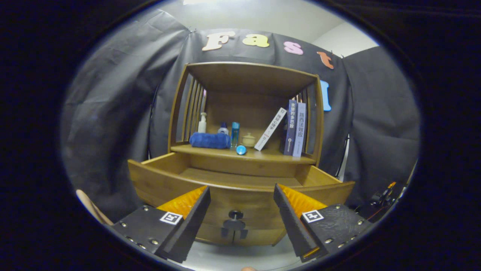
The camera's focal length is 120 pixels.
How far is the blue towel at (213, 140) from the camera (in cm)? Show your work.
Physical size ≈ 16.8 cm
Opposite edges: (189, 139), (230, 141)
Size in the image = √((230 − 189)² + (141 − 139)²) = 41 px
Depth = focal length × physical size / size in the image = 120 × 16.8 / 41 = 49.2 cm
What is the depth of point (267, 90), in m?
0.618
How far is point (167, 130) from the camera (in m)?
0.682
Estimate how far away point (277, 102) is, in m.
0.699
